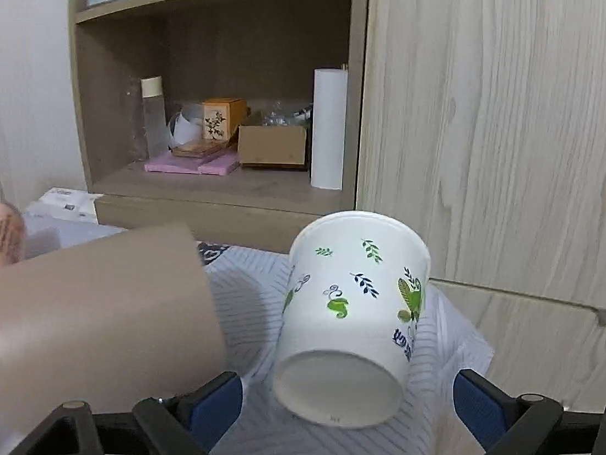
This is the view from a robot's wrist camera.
**Reading the picture downward from its upper edge, which comes last, the wardrobe at 545,96 or the white paper cup at 355,322?**
The white paper cup

**The wardrobe at 545,96 sits toward which compass direction, east or west, if this photo was taken with the camera level and looking north?**
East

**Drawing a vertical divider line midway between the white paper cup at 355,322 and the wardrobe at 545,96, which side of it is the white paper cup at 355,322 on, left or right?**
Left

